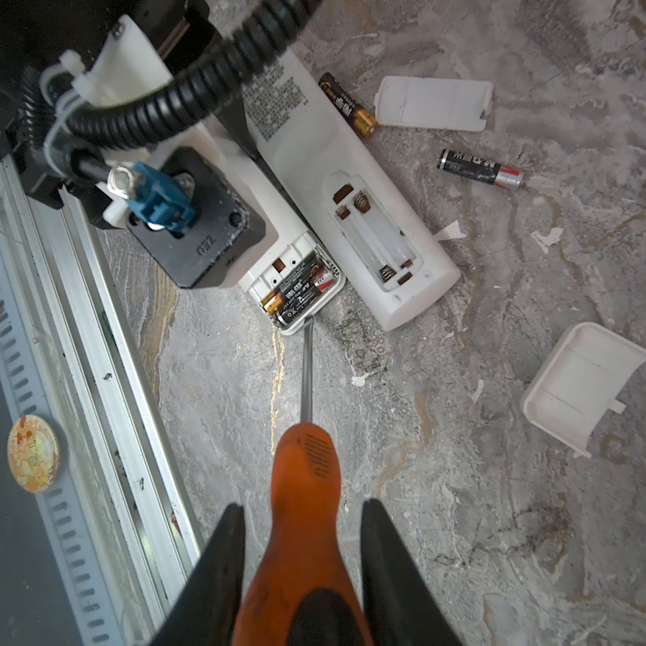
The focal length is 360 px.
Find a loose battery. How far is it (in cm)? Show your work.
Location: (347, 104)
Edges: (321, 78), (372, 132)
Span in the image = sqrt((372 - 321)^2 + (132 - 78)^2) = 74 px
Real span: about 4.5 cm
Distance from the camera = focal length * real span / span in the image = 360 * 4.5 / 74 = 21.9 cm
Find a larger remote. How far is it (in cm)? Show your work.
Location: (324, 167)
Edges: (306, 219), (378, 164)
Span in the image = sqrt((378 - 306)^2 + (219 - 164)^2) = 91 px
Real span: about 4.8 cm
Distance from the camera = focal length * real span / span in the image = 360 * 4.8 / 91 = 19.0 cm
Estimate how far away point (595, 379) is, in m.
0.181
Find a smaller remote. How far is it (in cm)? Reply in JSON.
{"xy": [280, 260], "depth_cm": 21.7}
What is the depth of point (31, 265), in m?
0.292
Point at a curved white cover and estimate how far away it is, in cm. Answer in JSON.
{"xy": [581, 383], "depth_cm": 18.2}
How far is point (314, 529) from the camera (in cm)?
8.1
